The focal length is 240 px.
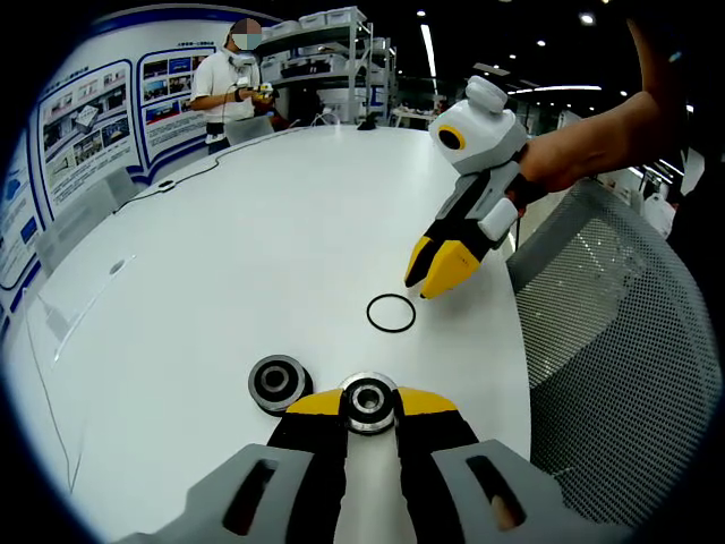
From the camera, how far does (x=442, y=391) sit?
15.6 centimetres

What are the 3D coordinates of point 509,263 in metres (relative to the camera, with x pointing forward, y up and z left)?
(0.278, 0.020, -0.187)

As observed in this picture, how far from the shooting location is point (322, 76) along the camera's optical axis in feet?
5.163

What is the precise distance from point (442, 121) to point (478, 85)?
48 mm

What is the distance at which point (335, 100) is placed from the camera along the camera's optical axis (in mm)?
1977

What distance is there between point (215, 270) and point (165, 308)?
0.080 metres

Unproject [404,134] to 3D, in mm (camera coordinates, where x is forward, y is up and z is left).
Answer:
(1055, 731, -191)

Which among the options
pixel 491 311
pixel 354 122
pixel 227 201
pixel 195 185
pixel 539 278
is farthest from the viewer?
pixel 354 122

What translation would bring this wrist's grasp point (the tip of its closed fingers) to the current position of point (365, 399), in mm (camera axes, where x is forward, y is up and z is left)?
(21, -17, 5)

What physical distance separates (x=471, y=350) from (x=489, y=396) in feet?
0.142

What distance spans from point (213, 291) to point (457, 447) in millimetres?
259

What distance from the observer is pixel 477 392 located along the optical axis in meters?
0.153

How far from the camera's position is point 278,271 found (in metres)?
0.251

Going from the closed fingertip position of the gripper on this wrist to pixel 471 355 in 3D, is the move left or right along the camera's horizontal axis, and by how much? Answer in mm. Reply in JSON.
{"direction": "right", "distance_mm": 83}

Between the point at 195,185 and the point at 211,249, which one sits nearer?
the point at 211,249

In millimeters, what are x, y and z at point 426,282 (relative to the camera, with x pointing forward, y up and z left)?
(178, -3, -45)

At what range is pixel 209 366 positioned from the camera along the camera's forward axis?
16.0 cm

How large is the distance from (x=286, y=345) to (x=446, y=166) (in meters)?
0.630

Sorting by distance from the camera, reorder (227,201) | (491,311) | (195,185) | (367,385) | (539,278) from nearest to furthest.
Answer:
(367,385)
(491,311)
(539,278)
(227,201)
(195,185)

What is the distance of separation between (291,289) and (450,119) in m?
0.214

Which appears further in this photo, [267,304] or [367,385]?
[267,304]

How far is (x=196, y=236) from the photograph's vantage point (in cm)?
31.0

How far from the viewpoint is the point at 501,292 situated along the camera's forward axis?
23.2cm

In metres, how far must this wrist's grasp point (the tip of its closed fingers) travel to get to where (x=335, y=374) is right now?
0.059

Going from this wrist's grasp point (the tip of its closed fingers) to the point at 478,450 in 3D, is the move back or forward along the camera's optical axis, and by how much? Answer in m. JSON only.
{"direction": "back", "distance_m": 0.061}

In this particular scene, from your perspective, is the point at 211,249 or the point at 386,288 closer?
the point at 386,288

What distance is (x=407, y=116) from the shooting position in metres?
3.775
